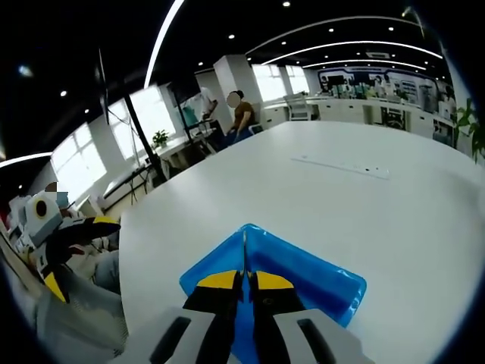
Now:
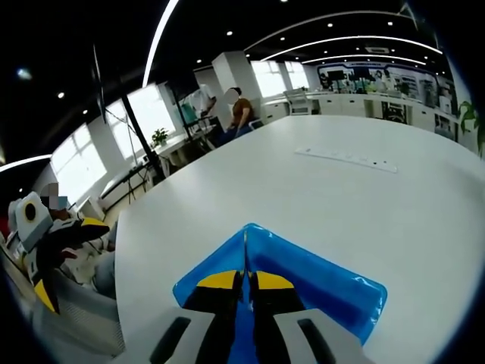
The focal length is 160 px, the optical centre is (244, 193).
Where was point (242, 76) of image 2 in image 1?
[243, 79]
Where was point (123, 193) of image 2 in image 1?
[123, 194]
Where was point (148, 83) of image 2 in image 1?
[150, 85]
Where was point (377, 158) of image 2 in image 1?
[371, 164]
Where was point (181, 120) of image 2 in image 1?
[182, 123]
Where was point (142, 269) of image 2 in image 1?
[145, 266]
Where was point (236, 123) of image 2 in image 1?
[236, 127]
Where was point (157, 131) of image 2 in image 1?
[157, 133]
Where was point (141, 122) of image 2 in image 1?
[142, 123]
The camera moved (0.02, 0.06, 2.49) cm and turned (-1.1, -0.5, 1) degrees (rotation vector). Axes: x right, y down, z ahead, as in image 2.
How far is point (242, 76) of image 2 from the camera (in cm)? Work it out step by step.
In image 1: (243, 79)
Lens distortion: too large to triangulate
Depth ≈ 303.4 cm
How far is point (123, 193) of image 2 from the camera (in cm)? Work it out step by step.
In image 1: (123, 194)
Lens distortion: too large to triangulate
Depth ≈ 314.9 cm
